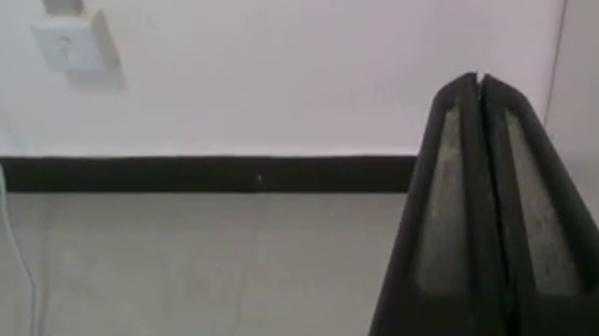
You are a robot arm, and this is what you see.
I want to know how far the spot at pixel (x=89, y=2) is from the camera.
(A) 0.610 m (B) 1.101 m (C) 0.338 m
A
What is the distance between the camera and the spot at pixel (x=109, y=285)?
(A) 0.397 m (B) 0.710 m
B
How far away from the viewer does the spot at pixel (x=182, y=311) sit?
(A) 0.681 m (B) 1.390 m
A
